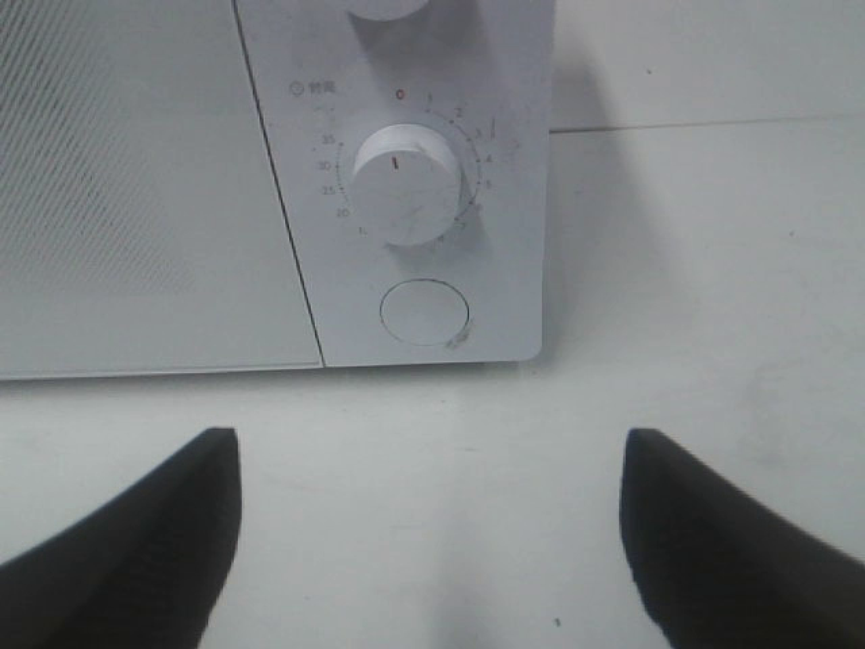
depth from camera for the button near column 423, row 313
Give it in cm. Roughly is fine. Reply in plain English.
The scene depth at the button near column 423, row 313 is 27 cm.
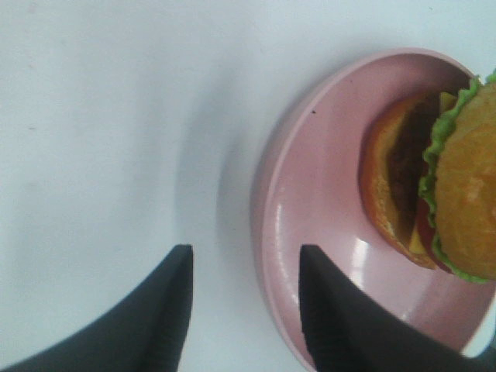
depth from camera for the pink plate near column 310, row 194
Give it in cm. Roughly is fine. Reply in plain English.
The scene depth at the pink plate near column 310, row 194 is 23 cm.
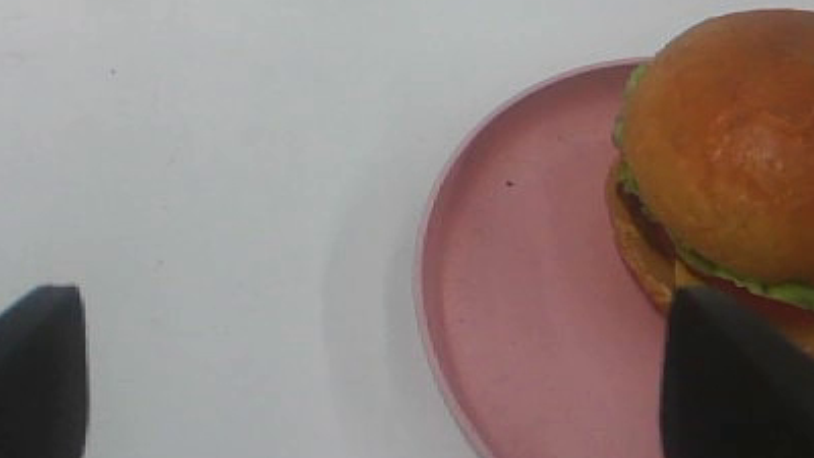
depth from camera for the burger near column 786, row 153
Give it in cm. Roughly is fine. Reply in plain English.
The scene depth at the burger near column 786, row 153 is 29 cm.
